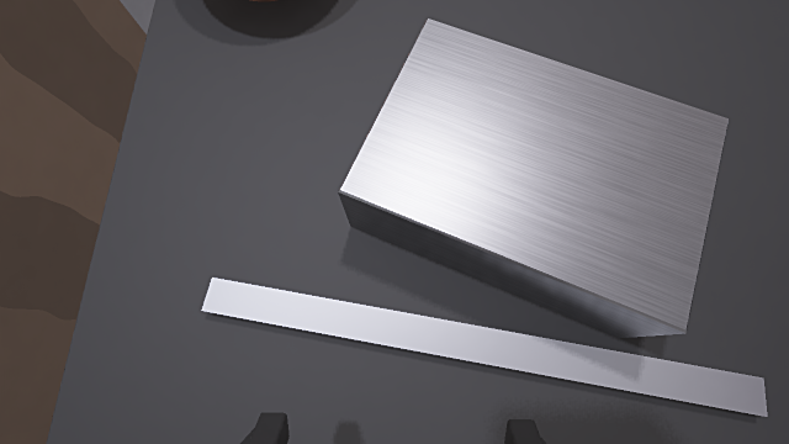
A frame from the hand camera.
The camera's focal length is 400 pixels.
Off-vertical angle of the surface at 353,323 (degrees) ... 90
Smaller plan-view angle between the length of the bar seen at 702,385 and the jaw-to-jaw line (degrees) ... 9
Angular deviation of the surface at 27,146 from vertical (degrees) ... 0
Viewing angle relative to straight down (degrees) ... 18
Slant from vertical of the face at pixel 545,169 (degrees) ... 90
